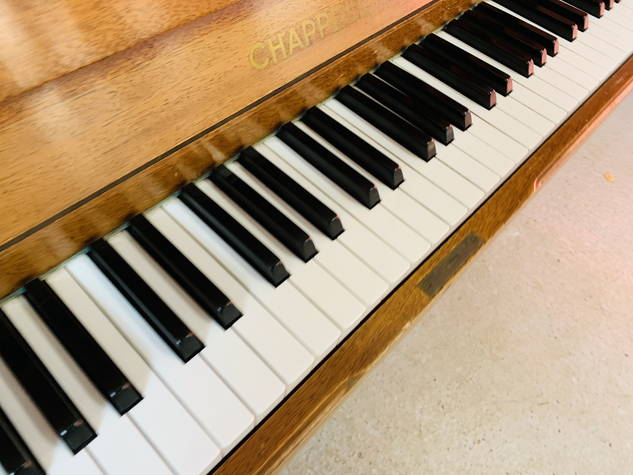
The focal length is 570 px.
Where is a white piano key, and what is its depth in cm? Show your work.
Position in the image: (261, 283)
Edges: (166, 209), (348, 328)
Size in pixels = √((348 - 166)² + (328 - 209)²) = 217 px
True size ≈ 13.5 cm
Distance = focal length · true size / size in pixels = 570 · 13.5 / 217 = 35.5 cm
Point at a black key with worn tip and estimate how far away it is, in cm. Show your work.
Position in the image: (82, 347)
Edges: (29, 282), (131, 406)
Size in pixels = √((131 - 29)² + (406 - 282)²) = 161 px
True size ≈ 8.9 cm
Distance = focal length · true size / size in pixels = 570 · 8.9 / 161 = 31.5 cm
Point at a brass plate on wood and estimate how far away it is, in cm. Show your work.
Position in the image: (450, 265)
Edges: (424, 291), (478, 236)
Size in pixels = √((478 - 424)² + (291 - 236)²) = 77 px
True size ≈ 5.2 cm
Distance = focal length · true size / size in pixels = 570 · 5.2 / 77 = 38.5 cm
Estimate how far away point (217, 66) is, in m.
0.346
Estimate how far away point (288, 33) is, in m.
0.376
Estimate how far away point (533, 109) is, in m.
0.460
